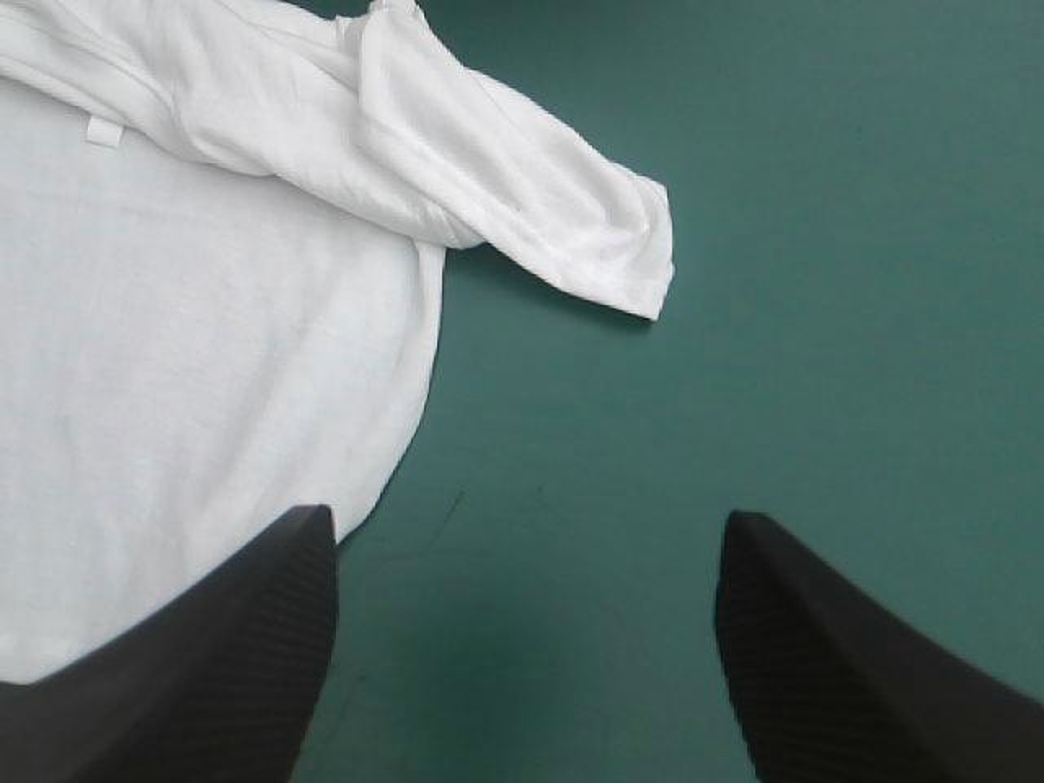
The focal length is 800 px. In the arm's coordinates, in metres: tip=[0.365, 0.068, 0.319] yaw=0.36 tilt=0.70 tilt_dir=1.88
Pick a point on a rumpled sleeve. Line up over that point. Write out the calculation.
Rumpled sleeve: pixel (555, 214)
Going straight down, the gripper lands at: (496, 611)
Gap right in the picture ~ 0.022 m
Gap up in the picture ~ 0.175 m
Picture right, in the arm's axes = (cos(yaw), sin(yaw)) = (cos(0.36), sin(0.36)) = (0.936, 0.352)
Picture up, in the arm's axes = (-sin(yaw), cos(yaw)) = (-0.352, 0.936)
Move = gap right * picture right + gap up * picture up = 0.022 * (0.936, 0.352) + 0.175 * (-0.352, 0.936) = (-0.041, 0.172) m
Goal = tip + move = (0.365, 0.068) + (-0.041, 0.172) = (0.324, 0.240) m
Length of the move = sqrt((-0.041)**2 + 0.172**2) = 0.177 m
Lined up before the move (within 0.02 m)? 0.177 >= 0.02, so no
